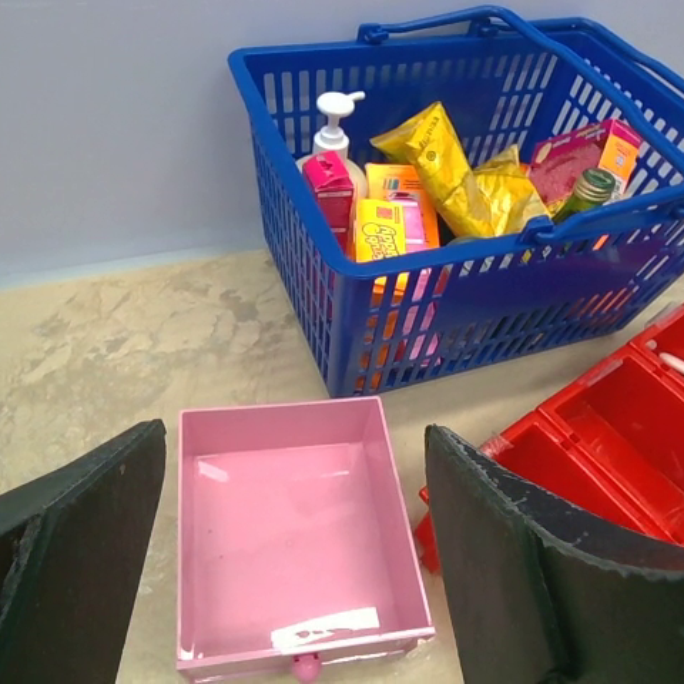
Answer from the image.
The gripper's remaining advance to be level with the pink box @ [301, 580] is 60 millimeters.
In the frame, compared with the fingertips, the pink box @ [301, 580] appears lower.
